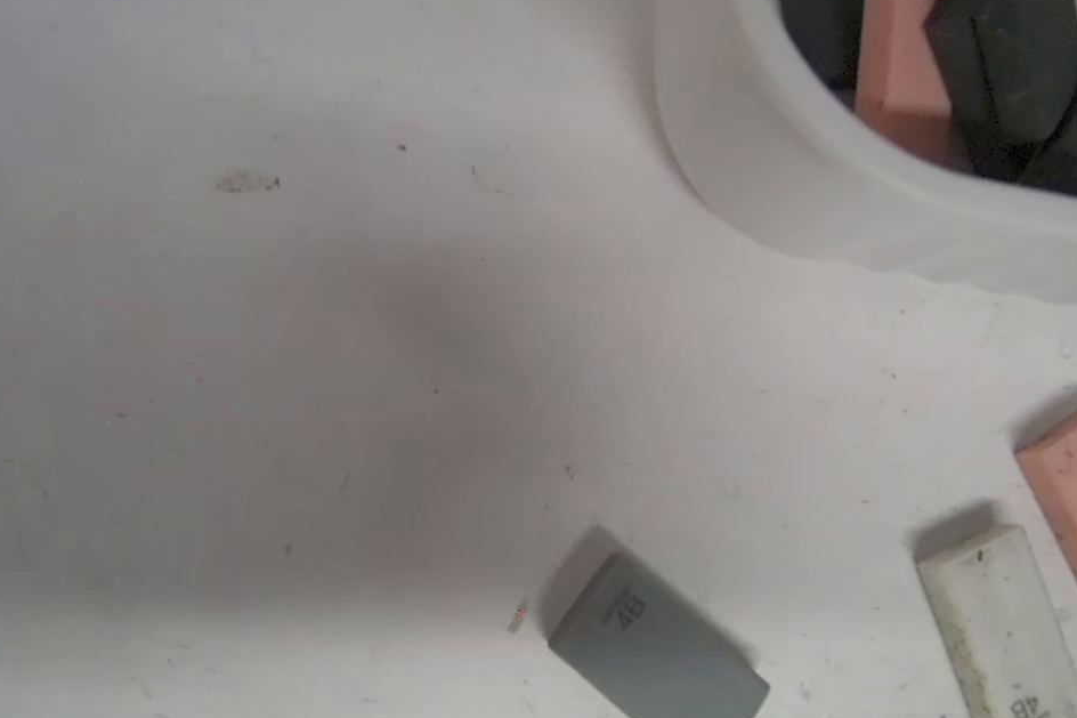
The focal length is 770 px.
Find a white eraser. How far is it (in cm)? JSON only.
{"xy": [1001, 636], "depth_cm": 17.8}
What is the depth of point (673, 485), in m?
0.179
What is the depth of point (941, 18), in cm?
16.4
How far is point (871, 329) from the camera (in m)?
0.189
